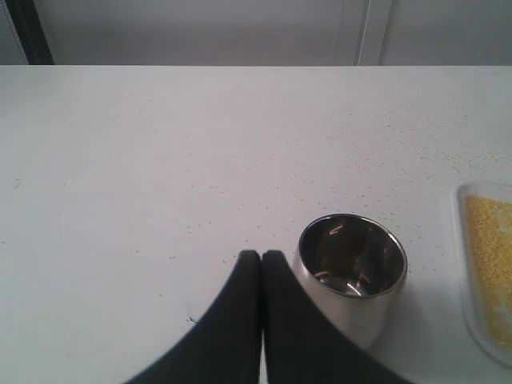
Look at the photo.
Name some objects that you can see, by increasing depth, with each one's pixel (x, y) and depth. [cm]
silver metal cup: [351, 266], 29.0 cm
clear plastic container: [474, 307], 29.3 cm
yellow grain: [490, 221], 36.5 cm

